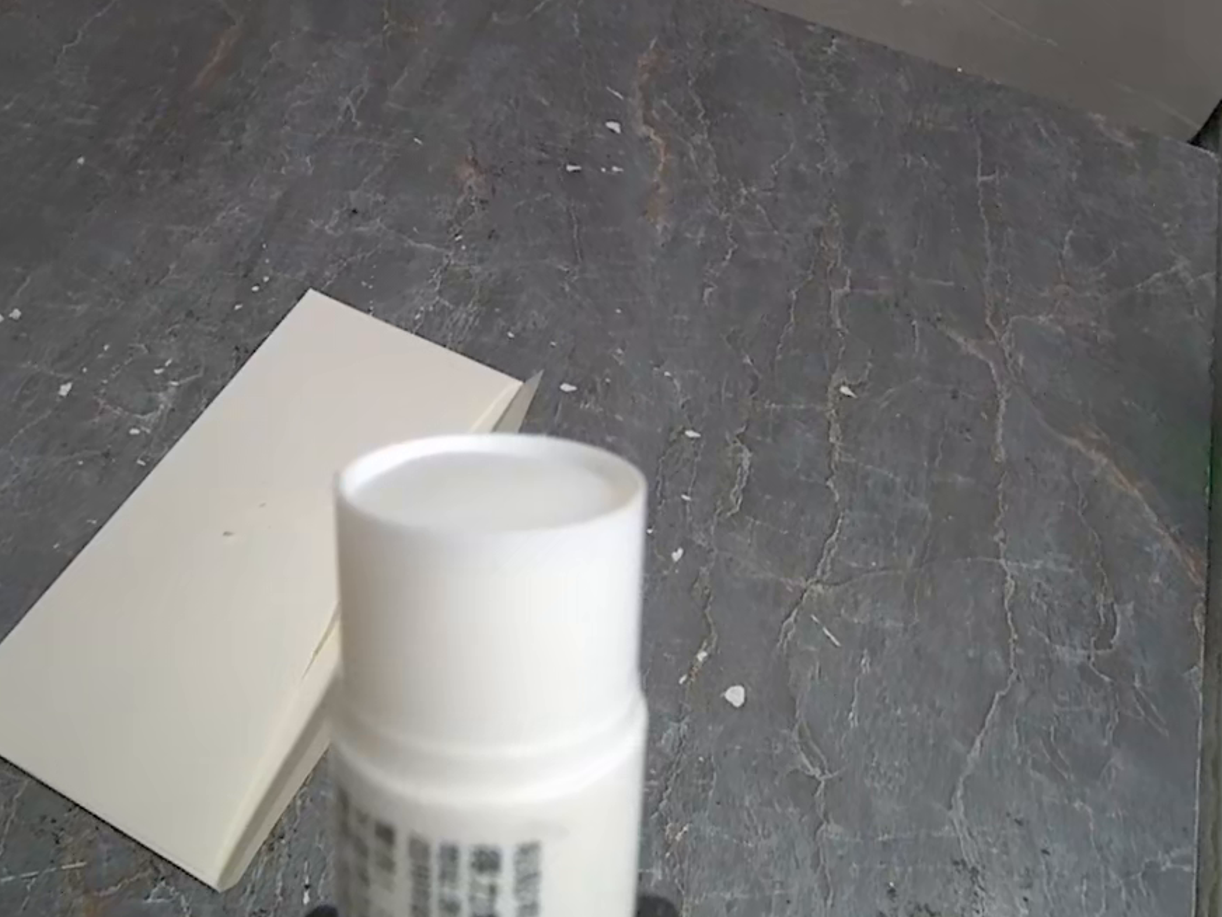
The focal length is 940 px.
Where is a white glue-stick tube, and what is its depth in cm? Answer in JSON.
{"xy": [486, 701], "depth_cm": 6.3}
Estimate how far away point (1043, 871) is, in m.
0.299
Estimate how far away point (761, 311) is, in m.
0.450
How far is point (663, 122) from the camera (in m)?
0.542
